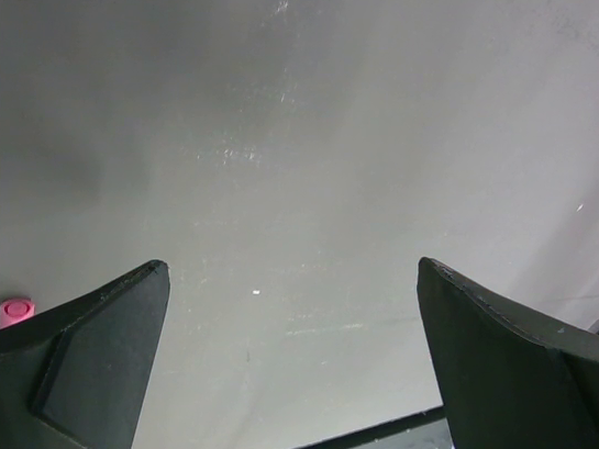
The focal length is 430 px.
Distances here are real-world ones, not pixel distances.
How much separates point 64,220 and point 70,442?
4.01 inches

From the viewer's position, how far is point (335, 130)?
193 millimetres

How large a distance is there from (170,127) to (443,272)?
0.355ft

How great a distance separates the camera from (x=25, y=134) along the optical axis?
138mm

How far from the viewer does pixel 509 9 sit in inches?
7.51

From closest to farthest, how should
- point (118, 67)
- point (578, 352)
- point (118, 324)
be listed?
point (578, 352) → point (118, 324) → point (118, 67)

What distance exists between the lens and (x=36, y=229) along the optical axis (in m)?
0.16

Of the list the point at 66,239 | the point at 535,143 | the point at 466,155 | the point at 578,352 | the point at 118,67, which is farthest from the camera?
the point at 535,143

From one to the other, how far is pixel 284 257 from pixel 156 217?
7.6 centimetres

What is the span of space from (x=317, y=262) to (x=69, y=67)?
161 millimetres

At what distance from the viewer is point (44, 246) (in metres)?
0.17

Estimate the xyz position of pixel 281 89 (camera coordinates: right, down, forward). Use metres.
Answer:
(-0.007, -0.053, 0.168)

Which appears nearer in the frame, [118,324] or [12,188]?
[118,324]

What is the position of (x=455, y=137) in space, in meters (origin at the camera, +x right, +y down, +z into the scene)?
(0.083, -0.047, 0.231)

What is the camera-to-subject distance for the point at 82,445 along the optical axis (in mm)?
90

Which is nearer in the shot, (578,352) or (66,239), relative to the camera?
(578,352)

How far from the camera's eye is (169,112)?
0.15 meters

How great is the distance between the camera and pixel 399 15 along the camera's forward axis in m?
0.17

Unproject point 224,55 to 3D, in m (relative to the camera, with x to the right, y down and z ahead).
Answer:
(-0.027, -0.060, 0.150)

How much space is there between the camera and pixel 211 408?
0.30 meters

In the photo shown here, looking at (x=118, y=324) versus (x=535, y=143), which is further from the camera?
(x=535, y=143)

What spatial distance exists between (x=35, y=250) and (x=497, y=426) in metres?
0.17

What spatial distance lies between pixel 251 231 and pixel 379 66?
0.10m
